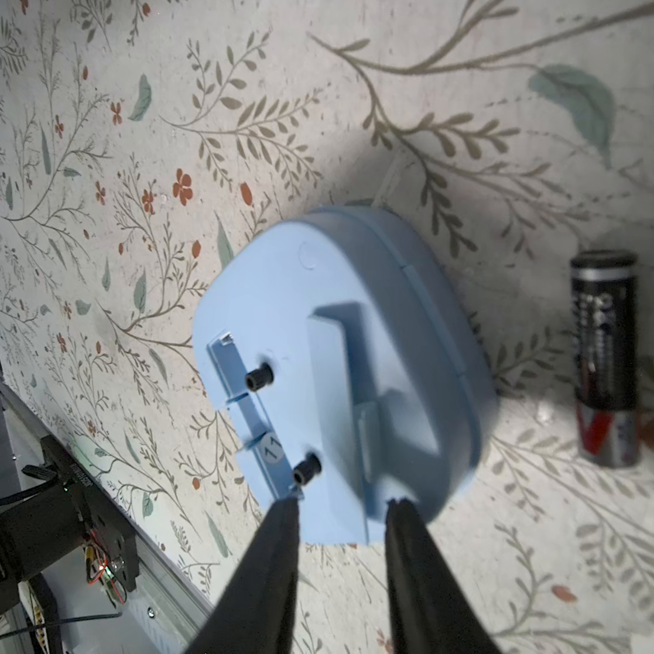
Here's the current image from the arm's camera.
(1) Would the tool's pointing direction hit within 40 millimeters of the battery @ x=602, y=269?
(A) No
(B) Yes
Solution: A
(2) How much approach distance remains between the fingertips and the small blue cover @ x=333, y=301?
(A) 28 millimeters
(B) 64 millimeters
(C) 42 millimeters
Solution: A
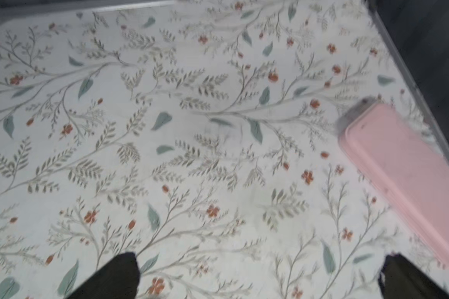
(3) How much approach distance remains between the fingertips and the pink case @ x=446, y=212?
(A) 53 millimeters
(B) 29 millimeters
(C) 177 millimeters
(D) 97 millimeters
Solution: C
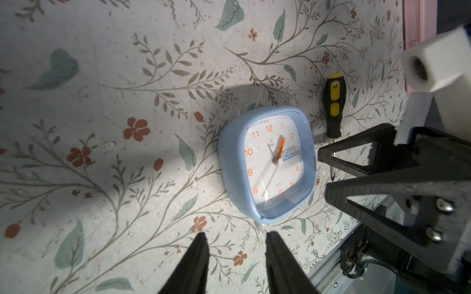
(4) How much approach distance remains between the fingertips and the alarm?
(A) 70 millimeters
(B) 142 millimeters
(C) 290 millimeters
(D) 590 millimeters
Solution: A
